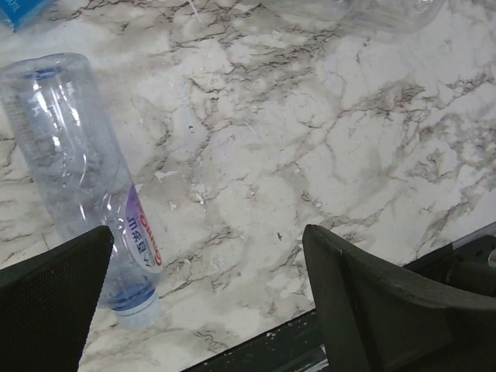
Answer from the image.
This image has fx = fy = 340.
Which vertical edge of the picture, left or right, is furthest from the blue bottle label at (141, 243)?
right

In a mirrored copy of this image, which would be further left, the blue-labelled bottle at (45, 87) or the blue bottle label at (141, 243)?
the blue bottle label

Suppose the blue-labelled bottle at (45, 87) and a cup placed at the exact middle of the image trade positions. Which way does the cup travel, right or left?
left

